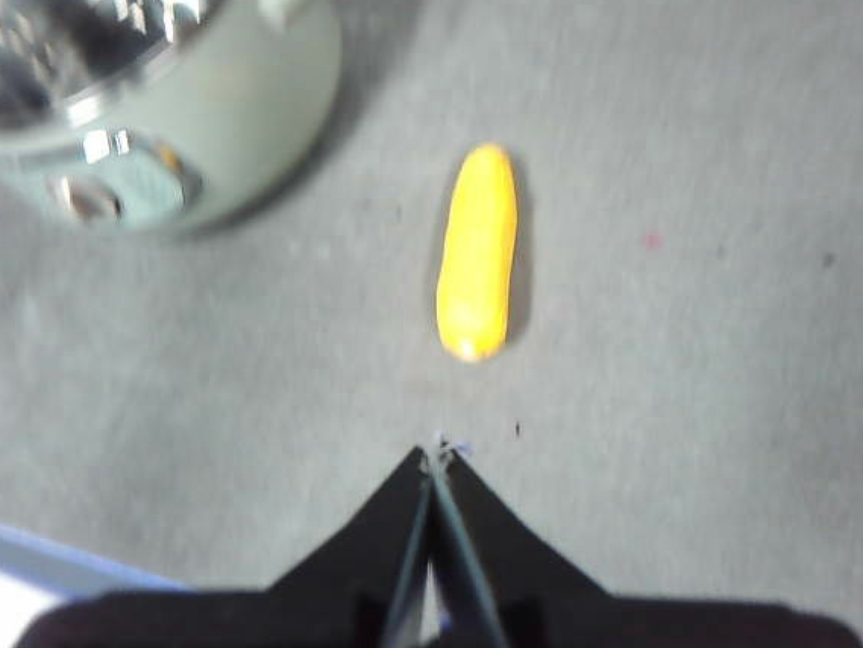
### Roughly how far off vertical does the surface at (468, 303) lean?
83°

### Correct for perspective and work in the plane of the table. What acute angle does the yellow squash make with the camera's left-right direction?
83°

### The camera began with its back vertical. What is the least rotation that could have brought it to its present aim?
64°

